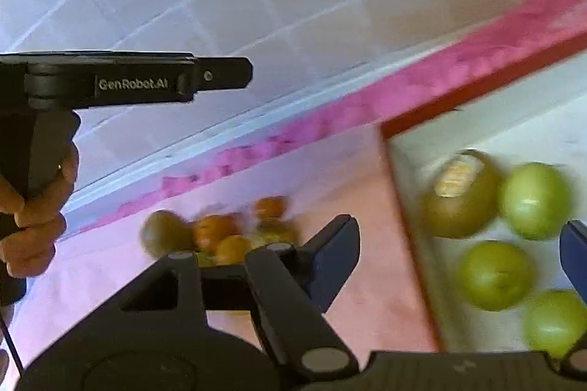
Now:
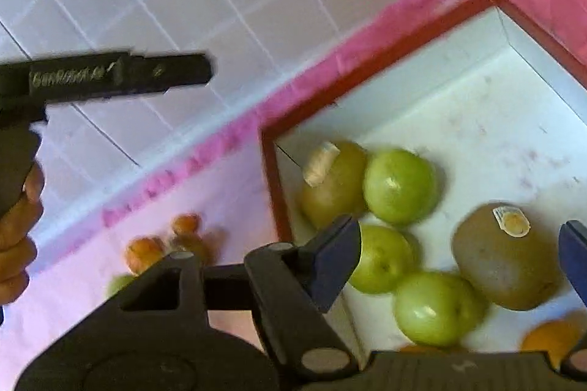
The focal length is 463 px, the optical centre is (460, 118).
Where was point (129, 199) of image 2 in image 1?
[197, 170]
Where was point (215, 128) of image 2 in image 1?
[305, 110]
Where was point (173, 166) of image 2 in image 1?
[251, 143]
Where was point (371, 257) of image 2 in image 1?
[494, 273]
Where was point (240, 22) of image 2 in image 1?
[353, 7]
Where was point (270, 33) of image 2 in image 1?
[382, 22]
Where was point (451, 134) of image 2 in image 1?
[569, 154]
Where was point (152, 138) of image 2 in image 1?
[232, 111]
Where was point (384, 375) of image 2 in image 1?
on the gripper
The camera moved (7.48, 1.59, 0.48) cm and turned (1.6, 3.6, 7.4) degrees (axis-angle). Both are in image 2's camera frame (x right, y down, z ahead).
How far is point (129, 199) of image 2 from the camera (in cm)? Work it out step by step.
Same point in image 1: (197, 170)
Lens distortion: too large to triangulate
Depth by eye ≈ 45.6 cm
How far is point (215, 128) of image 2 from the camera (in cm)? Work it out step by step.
Same point in image 1: (305, 110)
Lens distortion: too large to triangulate
Depth by eye ≈ 45.3 cm
